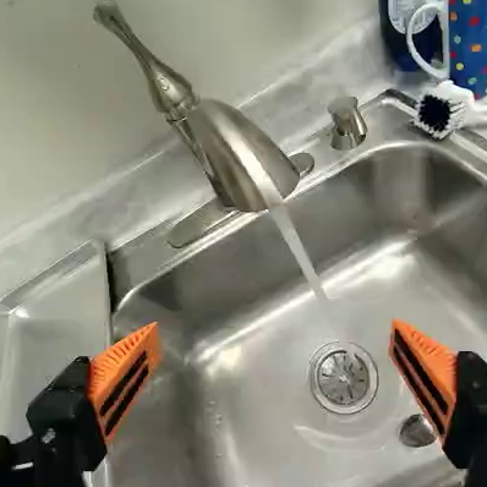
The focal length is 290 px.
(1) Find the true width of the drain at (343, 373).
Solution: 108 mm
(2) For my depth test, please say which of the drain at (343, 373) and the faucet at (249, 169) is the farther object.
Solution: the drain
(3) Estimate depth: the white-handled brush.
Solution: 358 mm
(4) Using depth, how far is the drain at (343, 373) from the white-handled brush at (447, 108)?
Solution: 415 mm
